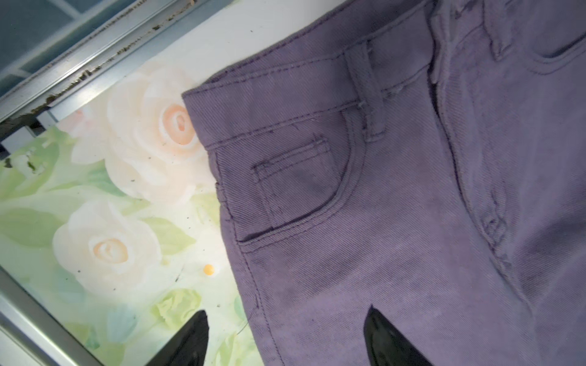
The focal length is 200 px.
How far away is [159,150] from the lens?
139 millimetres

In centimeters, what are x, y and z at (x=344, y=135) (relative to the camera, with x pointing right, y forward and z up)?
(4.1, 14.9, 3.9)

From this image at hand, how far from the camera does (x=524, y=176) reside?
17.1 centimetres

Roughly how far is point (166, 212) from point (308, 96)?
0.414 ft

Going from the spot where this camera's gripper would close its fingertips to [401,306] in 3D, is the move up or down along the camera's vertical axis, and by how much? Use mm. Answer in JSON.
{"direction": "down", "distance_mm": 42}

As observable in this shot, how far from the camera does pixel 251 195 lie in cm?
14.9

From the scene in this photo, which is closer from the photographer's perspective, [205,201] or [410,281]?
[205,201]

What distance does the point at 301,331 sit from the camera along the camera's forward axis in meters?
0.17

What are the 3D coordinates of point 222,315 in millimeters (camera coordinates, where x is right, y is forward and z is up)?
(-52, 164, -92)

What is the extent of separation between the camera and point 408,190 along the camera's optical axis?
0.531 feet

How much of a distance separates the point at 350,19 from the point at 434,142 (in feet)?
0.34

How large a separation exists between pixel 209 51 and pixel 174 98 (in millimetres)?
36

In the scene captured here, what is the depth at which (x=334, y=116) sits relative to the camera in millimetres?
146

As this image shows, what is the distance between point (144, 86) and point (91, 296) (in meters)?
0.15

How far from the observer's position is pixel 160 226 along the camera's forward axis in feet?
0.48

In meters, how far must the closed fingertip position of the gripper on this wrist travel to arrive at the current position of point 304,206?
0.07

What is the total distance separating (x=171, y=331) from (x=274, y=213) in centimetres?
12.1

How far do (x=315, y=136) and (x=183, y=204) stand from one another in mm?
105

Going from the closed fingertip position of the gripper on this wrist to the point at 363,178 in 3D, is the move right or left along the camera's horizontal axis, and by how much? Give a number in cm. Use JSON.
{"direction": "right", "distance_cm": 5.7}

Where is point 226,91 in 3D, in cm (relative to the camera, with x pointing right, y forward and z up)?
(-4.0, 13.5, 6.3)

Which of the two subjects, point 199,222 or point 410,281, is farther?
point 410,281

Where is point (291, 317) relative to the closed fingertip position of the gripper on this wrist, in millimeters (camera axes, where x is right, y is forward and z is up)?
(3, 74, -45)

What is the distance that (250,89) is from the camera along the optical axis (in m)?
0.14

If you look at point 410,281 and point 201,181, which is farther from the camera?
point 410,281

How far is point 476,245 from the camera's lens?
0.18 metres
